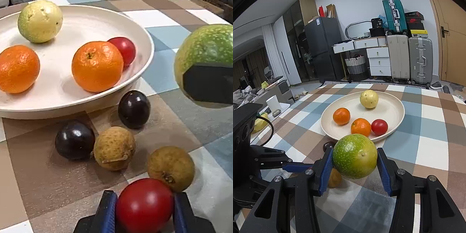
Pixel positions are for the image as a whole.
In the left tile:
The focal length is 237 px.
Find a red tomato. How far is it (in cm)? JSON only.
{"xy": [144, 207], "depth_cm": 11.3}
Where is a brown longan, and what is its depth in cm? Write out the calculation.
Location: (170, 168)
Edges: (151, 153), (193, 179)
Size in the image = sqrt((193 - 151)^2 + (179 - 153)^2) = 49 px
True size ≈ 3.3 cm
Depth = focal length * true size / size in the image = 237 * 3.3 / 49 = 16.0 cm
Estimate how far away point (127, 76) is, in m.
0.223
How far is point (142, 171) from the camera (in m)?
0.176
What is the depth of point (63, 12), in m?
0.295
